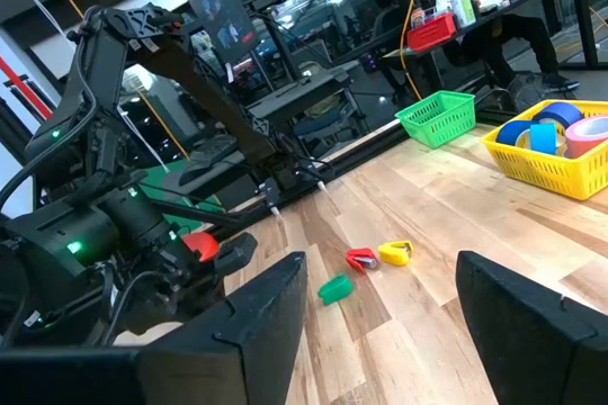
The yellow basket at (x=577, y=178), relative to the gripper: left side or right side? right
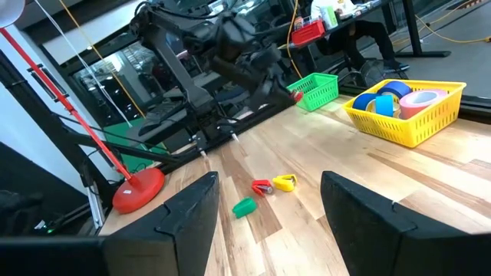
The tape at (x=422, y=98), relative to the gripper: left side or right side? right
